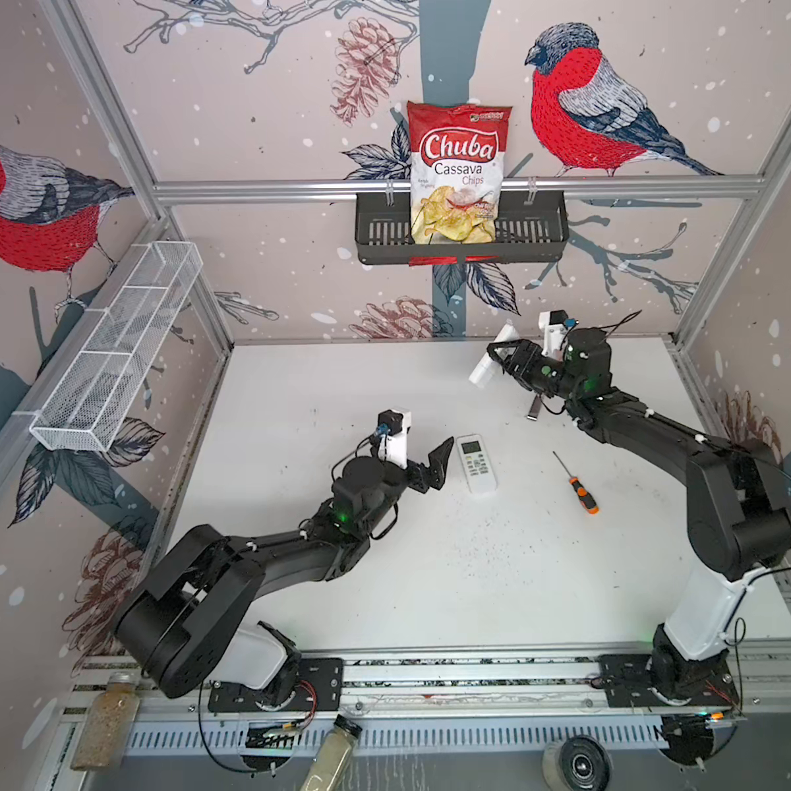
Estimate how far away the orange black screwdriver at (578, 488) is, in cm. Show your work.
Edges: (561, 460), (595, 515)
Physical size ~ 12.6 cm
Size in pixels = sqrt((595 - 561)**2 + (515 - 460)**2) = 65 px
Focal length ~ 480 px
Depth = focal length * physical size / size in pixels = 480 * 12.6 / 65 = 93.0 cm
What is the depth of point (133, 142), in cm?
86.8
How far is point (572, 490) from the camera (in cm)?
95.3
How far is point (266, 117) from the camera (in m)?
0.878
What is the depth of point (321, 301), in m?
1.195
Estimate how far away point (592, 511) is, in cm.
92.2
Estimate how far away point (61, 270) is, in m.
0.752
